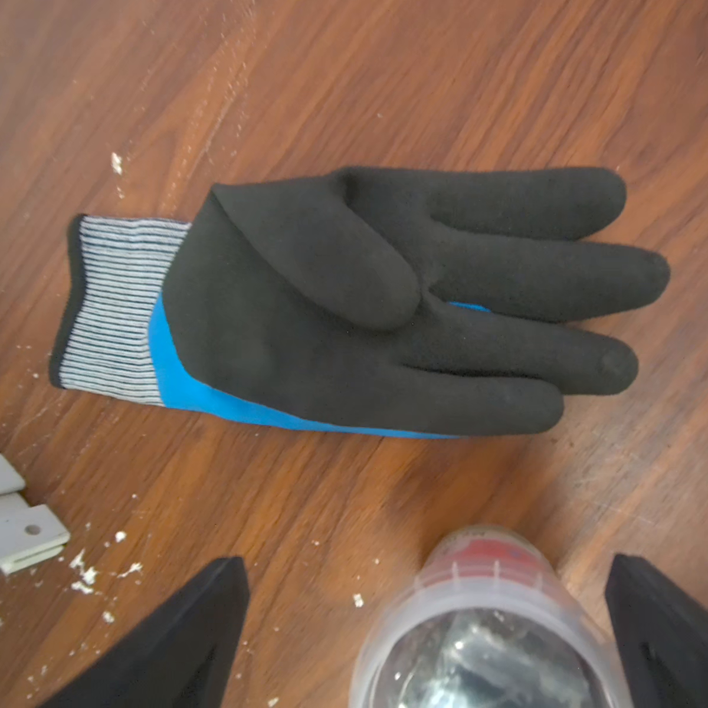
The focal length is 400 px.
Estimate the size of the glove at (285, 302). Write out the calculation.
Real span ≈ 25.7 cm
Endpoints: (68, 302), (651, 302)
Span in the image = 651 - 68 = 583 px
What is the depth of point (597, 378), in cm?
13.9
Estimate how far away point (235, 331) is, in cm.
17.1
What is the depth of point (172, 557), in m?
0.184
